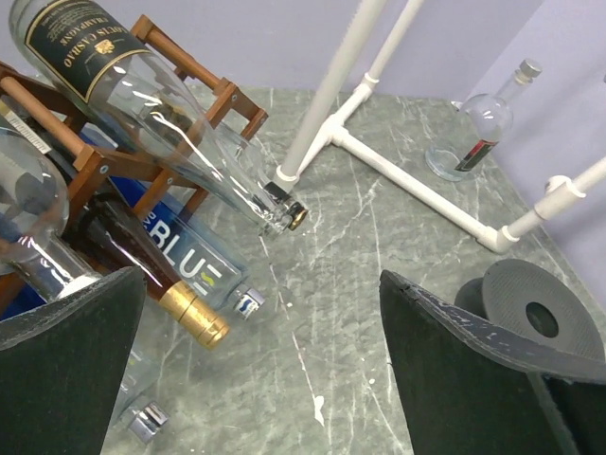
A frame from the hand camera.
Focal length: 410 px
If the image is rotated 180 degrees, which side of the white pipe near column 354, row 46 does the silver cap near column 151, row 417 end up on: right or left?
right
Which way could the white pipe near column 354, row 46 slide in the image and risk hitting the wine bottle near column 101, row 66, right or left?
left
